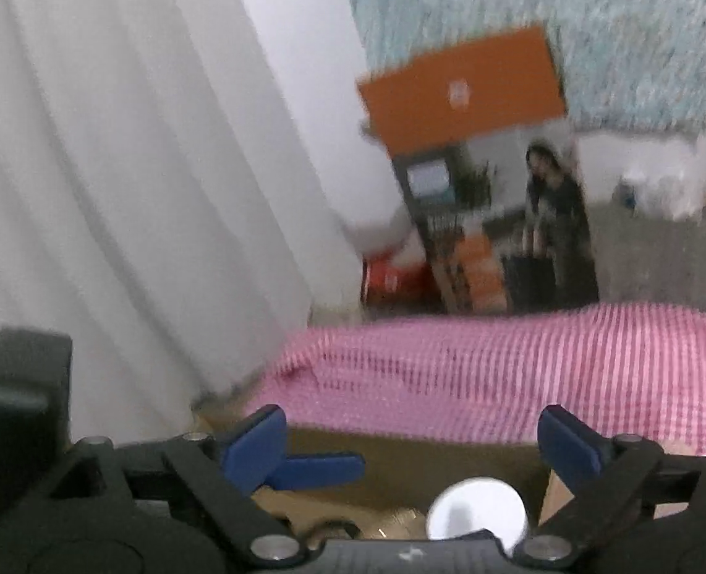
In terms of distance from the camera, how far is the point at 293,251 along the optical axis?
5.525 feet

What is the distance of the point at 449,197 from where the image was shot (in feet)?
3.708

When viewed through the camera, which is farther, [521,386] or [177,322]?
[177,322]

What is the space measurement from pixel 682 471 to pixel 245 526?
0.080m

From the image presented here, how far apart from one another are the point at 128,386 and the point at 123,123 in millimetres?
780

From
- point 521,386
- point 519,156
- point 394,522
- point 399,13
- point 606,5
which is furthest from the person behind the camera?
point 399,13

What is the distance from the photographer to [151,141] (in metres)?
1.279

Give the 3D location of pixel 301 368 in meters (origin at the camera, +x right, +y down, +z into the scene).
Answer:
(-0.066, 0.102, 0.577)

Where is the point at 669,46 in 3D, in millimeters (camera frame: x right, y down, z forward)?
(1021, -834, 1122)

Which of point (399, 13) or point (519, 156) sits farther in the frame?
point (399, 13)

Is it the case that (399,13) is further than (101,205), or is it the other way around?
(399,13)

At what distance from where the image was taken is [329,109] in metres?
1.527

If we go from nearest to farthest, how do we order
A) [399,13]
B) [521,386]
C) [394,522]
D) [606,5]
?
1. [394,522]
2. [521,386]
3. [606,5]
4. [399,13]

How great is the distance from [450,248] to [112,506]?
120.4cm

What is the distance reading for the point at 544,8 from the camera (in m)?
1.284

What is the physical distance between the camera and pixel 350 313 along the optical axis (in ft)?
5.391

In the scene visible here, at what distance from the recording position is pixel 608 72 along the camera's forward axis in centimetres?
129.7

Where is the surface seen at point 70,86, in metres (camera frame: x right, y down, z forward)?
(-0.835, -0.578, 1.065)

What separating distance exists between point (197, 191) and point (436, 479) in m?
1.318

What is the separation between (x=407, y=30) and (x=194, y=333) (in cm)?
133.9

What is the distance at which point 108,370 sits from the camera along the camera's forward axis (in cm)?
121.8

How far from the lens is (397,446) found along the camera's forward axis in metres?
0.285
